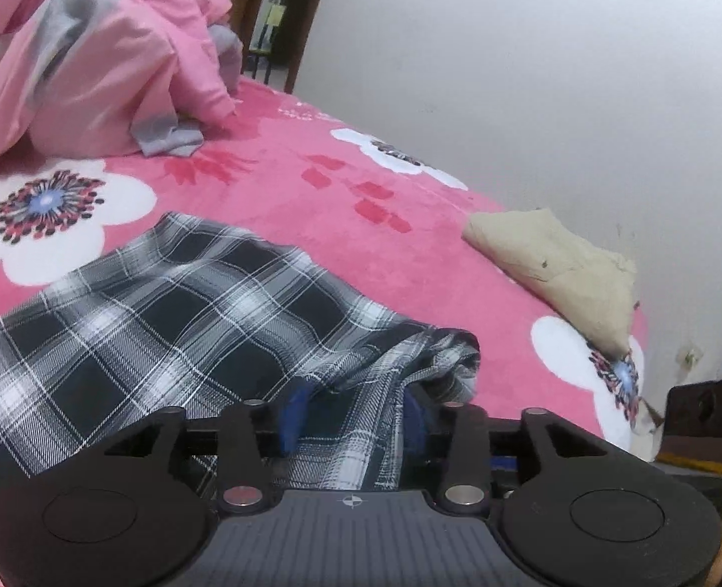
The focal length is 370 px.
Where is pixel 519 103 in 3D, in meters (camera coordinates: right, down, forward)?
(0.555, -0.662, 1.113)

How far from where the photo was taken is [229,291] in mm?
203

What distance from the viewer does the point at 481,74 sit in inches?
45.64

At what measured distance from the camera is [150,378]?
5.98 inches

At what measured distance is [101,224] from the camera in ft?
0.918

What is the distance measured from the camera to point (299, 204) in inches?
16.14

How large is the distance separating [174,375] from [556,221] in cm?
55.0

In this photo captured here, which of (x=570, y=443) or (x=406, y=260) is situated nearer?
(x=570, y=443)

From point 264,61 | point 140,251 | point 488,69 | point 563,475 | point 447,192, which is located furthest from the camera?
point 264,61

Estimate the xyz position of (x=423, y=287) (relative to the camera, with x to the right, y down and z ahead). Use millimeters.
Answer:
(58, -6, 347)

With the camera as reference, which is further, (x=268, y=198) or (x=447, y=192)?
(x=447, y=192)

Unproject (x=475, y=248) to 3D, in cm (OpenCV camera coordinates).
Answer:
(13.8, -5.5, 44.0)

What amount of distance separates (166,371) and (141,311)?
42 mm

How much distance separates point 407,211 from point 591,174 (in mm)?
942

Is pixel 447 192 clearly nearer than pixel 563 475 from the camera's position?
No

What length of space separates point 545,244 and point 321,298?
0.326 m

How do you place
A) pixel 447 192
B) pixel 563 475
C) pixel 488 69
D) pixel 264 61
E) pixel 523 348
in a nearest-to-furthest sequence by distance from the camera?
pixel 563 475
pixel 523 348
pixel 447 192
pixel 488 69
pixel 264 61

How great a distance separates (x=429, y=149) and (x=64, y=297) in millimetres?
1430

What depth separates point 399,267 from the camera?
0.364m

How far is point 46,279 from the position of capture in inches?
8.43

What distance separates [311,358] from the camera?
191mm

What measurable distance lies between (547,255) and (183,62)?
0.507 metres

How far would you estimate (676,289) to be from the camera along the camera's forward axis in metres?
0.922
